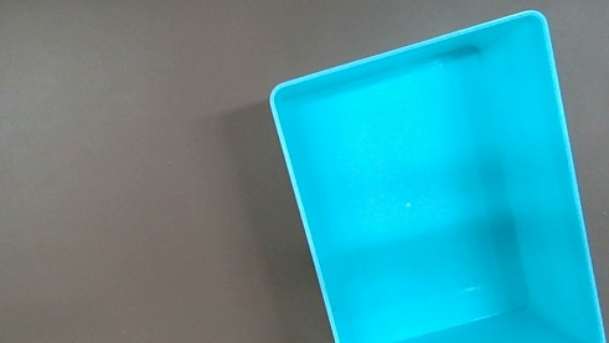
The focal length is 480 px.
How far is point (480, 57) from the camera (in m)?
0.497
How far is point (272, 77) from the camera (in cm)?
51.0
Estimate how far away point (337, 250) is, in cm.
53.4
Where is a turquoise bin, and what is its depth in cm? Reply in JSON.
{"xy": [427, 149], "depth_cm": 51.6}
